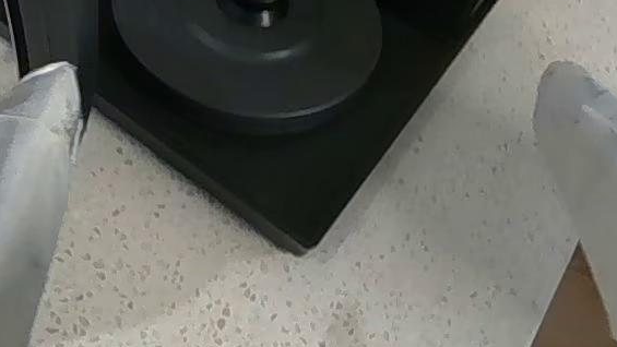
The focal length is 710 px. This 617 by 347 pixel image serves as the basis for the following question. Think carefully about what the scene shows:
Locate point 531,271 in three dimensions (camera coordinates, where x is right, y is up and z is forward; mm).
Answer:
(104, -45, 349)

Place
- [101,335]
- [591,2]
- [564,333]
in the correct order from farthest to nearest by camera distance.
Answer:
1. [564,333]
2. [591,2]
3. [101,335]

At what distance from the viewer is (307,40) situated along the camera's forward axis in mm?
360

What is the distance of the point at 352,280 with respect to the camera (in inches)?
12.68

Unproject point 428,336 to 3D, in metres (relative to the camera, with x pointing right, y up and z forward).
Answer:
(0.051, -0.070, 0.317)

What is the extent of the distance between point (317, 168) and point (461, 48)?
12.3 cm

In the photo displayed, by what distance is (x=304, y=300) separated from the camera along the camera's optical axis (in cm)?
31.1

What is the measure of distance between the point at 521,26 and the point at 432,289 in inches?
7.67

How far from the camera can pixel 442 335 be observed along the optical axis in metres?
0.319

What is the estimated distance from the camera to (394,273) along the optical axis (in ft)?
1.081

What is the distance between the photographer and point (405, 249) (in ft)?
1.109

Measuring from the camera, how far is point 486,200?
0.365m

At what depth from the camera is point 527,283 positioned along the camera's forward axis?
0.346m

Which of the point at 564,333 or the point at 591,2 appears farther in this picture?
the point at 564,333

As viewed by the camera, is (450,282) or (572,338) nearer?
(450,282)

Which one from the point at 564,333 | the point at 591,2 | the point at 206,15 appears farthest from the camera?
the point at 564,333

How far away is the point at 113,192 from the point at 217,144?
0.175ft

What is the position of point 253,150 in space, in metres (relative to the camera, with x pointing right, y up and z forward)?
(-0.026, 0.012, 0.335)

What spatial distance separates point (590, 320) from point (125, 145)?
1190mm

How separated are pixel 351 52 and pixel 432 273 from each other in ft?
0.384

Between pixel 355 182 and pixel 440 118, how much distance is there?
0.079 metres

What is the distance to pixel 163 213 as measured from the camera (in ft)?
1.039

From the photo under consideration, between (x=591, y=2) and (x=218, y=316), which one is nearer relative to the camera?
(x=218, y=316)
